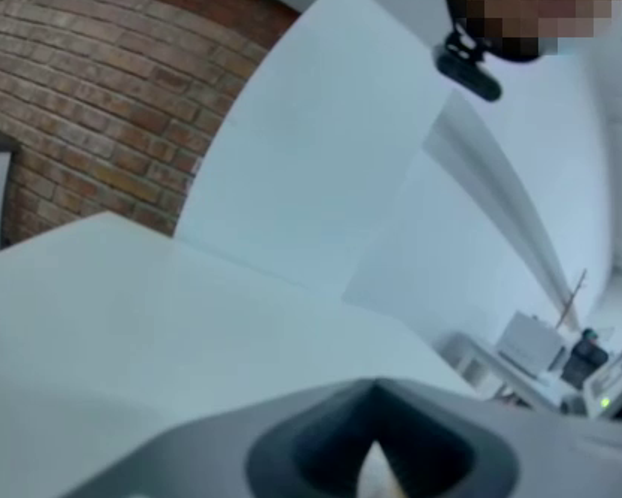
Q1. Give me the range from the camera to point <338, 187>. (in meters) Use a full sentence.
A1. From the viewpoint of this photo, point <338, 187> is 0.489 m away.

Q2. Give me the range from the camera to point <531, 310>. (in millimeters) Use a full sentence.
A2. The z-distance from the camera to point <531, 310> is 1224 mm.

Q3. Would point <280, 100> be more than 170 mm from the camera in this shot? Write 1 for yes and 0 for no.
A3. 1

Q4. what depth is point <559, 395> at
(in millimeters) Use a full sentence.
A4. The distance between the lens and point <559, 395> is 489 mm.

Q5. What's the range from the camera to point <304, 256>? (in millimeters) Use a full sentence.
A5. The distance from the camera to point <304, 256> is 518 mm.

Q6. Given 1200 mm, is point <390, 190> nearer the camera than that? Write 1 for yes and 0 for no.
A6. 1

